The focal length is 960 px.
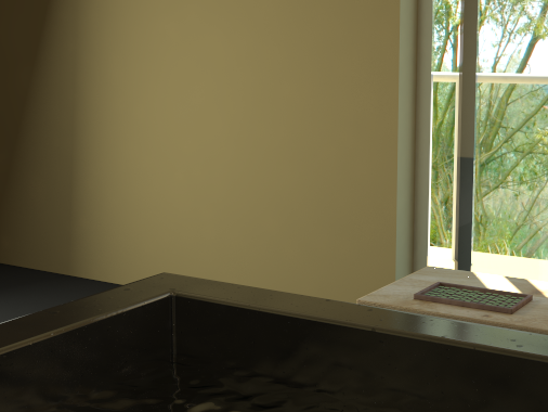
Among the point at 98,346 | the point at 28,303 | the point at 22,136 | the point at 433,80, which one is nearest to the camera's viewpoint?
the point at 98,346

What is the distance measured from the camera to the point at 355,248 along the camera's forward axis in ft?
12.7

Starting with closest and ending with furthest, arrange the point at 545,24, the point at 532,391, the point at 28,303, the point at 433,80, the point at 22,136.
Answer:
the point at 532,391
the point at 545,24
the point at 433,80
the point at 28,303
the point at 22,136

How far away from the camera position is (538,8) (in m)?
3.52

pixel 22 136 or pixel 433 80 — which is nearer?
pixel 433 80

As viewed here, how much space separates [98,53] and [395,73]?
1.54 metres

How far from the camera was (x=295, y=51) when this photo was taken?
3.91 meters

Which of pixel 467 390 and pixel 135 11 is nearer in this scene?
pixel 467 390

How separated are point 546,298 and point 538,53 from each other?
1.11m

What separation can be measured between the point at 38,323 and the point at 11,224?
3761mm

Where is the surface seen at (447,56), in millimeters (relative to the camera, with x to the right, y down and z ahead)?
(679, -582, 3734)

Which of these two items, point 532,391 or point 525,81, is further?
point 525,81

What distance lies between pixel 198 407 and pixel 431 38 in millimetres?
2674

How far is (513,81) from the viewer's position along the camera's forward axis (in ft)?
11.8

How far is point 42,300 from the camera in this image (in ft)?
14.2

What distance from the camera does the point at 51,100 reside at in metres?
4.69

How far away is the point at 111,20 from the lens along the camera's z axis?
4.41 m

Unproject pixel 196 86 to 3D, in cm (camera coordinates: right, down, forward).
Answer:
(-34, -53, 420)

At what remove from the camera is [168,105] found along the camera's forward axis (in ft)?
14.1

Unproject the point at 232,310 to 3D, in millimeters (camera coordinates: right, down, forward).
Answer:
(-63, 158, 1466)

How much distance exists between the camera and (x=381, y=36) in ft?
12.1

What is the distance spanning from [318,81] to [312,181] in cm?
41

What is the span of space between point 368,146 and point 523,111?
61cm
